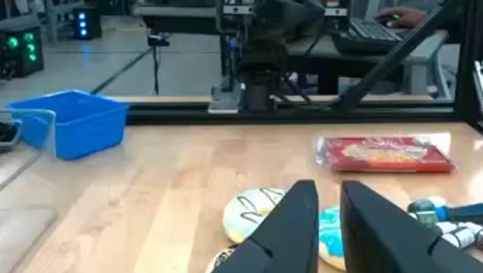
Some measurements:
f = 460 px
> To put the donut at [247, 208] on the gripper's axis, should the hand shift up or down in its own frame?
down
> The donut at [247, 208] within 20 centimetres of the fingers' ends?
no
